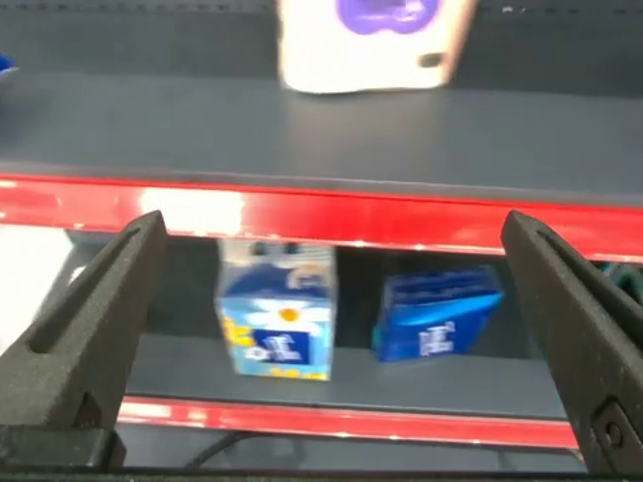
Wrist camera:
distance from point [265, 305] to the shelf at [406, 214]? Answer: Straight-line distance, point [265, 305] to the shelf at [406, 214]: 0.255 m.
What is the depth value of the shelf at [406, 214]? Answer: In this image, the depth of the shelf at [406, 214] is roughly 0.312 m.
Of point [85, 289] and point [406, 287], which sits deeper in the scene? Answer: Checking point [85, 289] against point [406, 287], the farther from the camera turns out to be point [406, 287].
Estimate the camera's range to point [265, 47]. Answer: From where the picture was taken, point [265, 47] is about 0.457 m away.
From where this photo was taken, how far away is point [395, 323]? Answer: In camera coordinates, point [395, 323] has a depth of 0.590 m.
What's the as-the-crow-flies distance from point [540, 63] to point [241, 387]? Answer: Going straight from point [540, 63] to point [241, 387] covers 0.549 m.
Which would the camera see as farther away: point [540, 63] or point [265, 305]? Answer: Between point [265, 305] and point [540, 63], the one that lies farther from the camera is point [265, 305].
